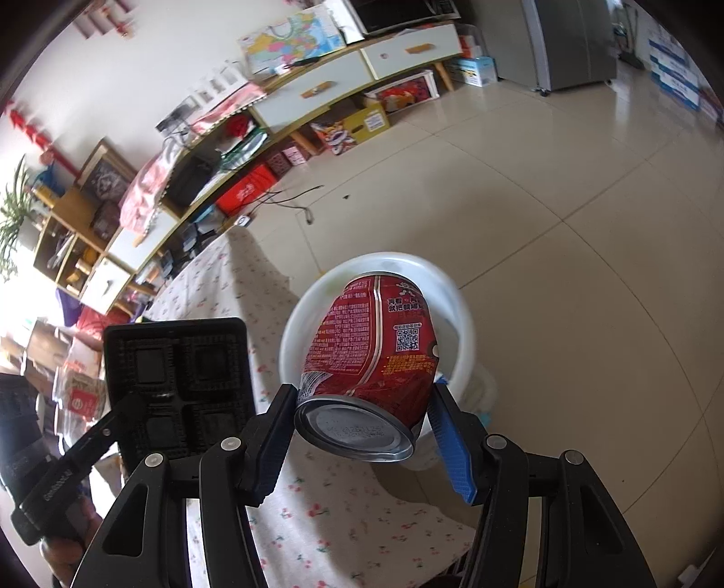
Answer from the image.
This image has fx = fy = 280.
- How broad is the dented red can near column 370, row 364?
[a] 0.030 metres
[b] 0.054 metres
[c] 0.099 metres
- [b] 0.054 metres
